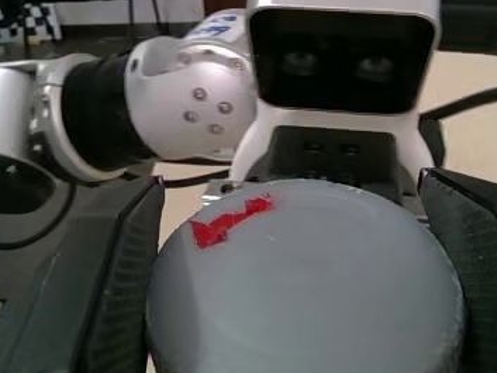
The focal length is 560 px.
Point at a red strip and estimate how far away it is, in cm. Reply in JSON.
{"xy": [207, 234], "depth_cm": 8.7}
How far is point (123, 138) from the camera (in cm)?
26.1
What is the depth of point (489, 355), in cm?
7.3
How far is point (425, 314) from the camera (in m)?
0.07
